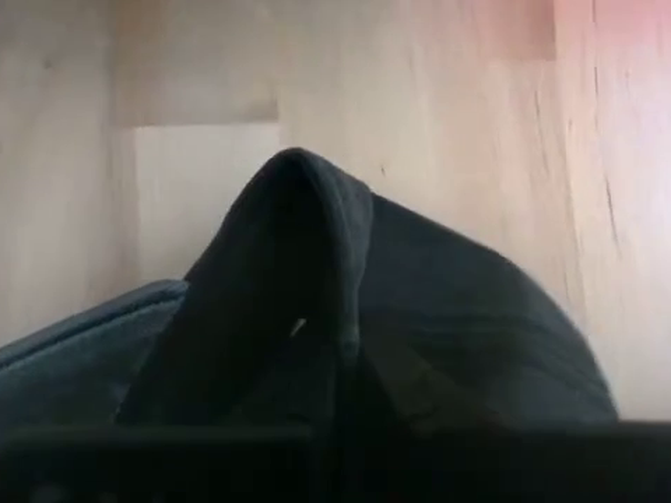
The spot at pixel (229,285) is at a depth of 11.9 centimeters.
The spot at pixel (308,57) is at a depth of 13.7 centimeters.
The spot at pixel (557,152) is at a depth of 15.6 centimeters.
The spot at pixel (441,204) is at a depth of 14.4 centimeters.
The spot at pixel (76,369) is at a depth of 11.2 centimeters.
The spot at pixel (408,411) is at a depth of 6.3 centimeters.
A straight line from the spot at pixel (76,369) to the spot at pixel (408,411) would be 9.2 centimeters long.
Taking depth into account, the spot at pixel (441,204) and the spot at pixel (229,285) are 7.0 centimeters apart.
